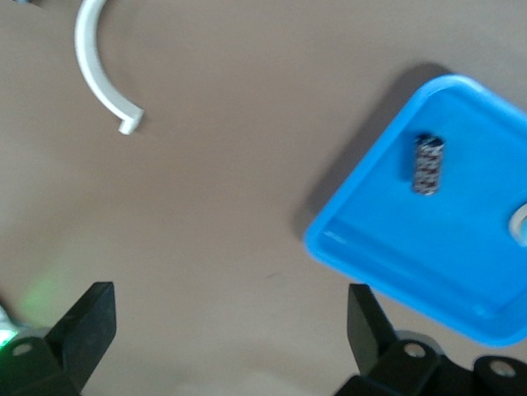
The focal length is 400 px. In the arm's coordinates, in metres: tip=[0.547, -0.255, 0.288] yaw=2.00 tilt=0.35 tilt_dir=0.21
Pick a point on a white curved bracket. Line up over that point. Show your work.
White curved bracket: at (117, 104)
Spot straight below the gripper: (266, 101)
Error right in the image ≈ -0.160 m
Error up in the image ≈ 0.001 m
Image right, in the arm's axes = (cos(yaw), sin(yaw)) = (cos(2.00), sin(2.00)) = (-0.416, 0.909)
Image up, in the arm's axes = (-sin(yaw), cos(yaw)) = (-0.909, -0.416)
Move = error right * image right + error up * image up = -0.160 * (-0.416, 0.909) + 0.001 * (-0.909, -0.416) = (0.066, -0.146) m
New position = tip + move = (0.547, -0.255) + (0.066, -0.146) = (0.613, -0.401) m
Distance to move = sqrt(0.066^2 + (-0.146)^2) = 0.160 m
Lined up already (within 0.02 m)? 0.160 >= 0.02, so no
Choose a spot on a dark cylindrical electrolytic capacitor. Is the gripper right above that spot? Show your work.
Dark cylindrical electrolytic capacitor: at (428, 163)
Spot straight below the gripper: (266, 101)
Error right in the image ≈ 0.172 m
Error up in the image ≈ -0.059 m
Image right, in the arm's axes = (cos(yaw), sin(yaw)) = (cos(2.00), sin(2.00)) = (-0.416, 0.909)
Image up, in the arm's axes = (-sin(yaw), cos(yaw)) = (-0.909, -0.416)
Move = error right * image right + error up * image up = 0.172 * (-0.416, 0.909) + (-0.059) * (-0.909, -0.416) = (-0.018, 0.181) m
New position = tip + move = (0.547, -0.255) + (-0.018, 0.181) = (0.529, -0.074) m
Distance to move = sqrt((-0.018)^2 + 0.181^2) = 0.182 m
Lined up (within 0.02 m)? 0.182 >= 0.02, so no
